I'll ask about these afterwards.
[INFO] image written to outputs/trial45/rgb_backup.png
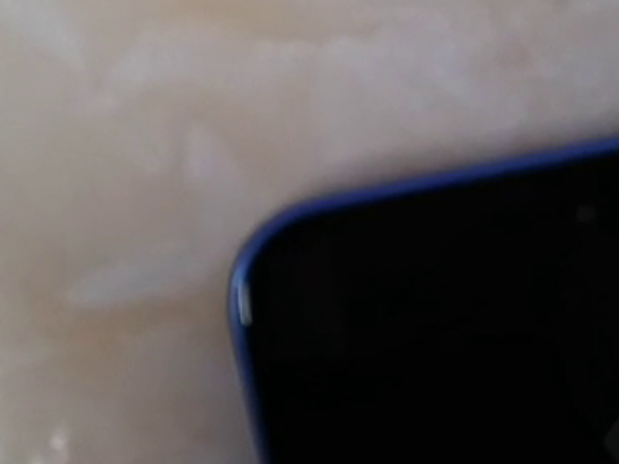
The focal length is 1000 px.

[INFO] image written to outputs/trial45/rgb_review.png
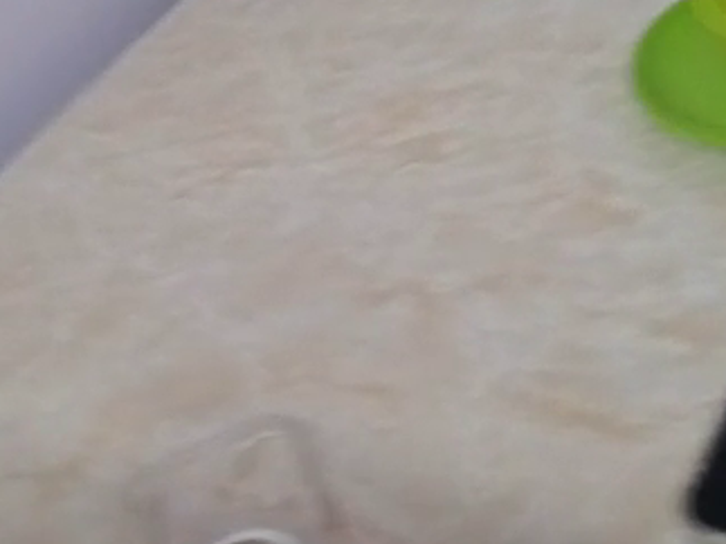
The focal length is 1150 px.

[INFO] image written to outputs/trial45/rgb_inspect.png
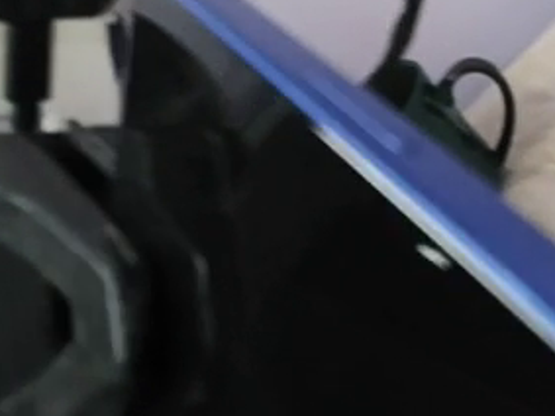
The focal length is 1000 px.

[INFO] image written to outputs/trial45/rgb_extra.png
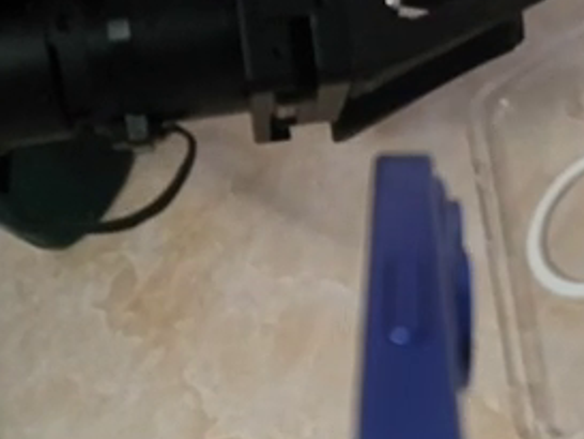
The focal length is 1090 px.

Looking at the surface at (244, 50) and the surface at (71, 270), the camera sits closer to the surface at (244, 50).
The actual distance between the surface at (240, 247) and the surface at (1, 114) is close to 16.2 centimetres.
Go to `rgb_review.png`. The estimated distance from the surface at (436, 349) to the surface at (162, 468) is 13.1 centimetres.
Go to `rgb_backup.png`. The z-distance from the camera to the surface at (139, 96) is 11.9 centimetres.
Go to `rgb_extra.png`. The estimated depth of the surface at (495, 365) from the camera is 33.0 centimetres.
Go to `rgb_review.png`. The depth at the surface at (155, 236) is 63.9 centimetres.
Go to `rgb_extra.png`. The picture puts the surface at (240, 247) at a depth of 46.5 centimetres.
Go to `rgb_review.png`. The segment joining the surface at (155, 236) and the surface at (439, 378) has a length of 23.1 centimetres.
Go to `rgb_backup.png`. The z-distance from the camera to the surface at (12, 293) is 12.0 centimetres.
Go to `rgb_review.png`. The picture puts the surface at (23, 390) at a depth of 57.8 centimetres.
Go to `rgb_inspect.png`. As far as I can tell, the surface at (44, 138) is 18.8 centimetres from the camera.
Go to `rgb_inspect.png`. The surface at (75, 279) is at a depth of 13.2 centimetres.
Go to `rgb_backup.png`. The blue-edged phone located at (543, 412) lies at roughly 11.7 centimetres from the camera.
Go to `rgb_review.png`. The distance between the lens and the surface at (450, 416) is 45.3 centimetres.
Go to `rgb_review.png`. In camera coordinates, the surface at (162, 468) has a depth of 49.4 centimetres.
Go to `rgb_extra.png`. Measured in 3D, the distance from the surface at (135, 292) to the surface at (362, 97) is 17.5 centimetres.
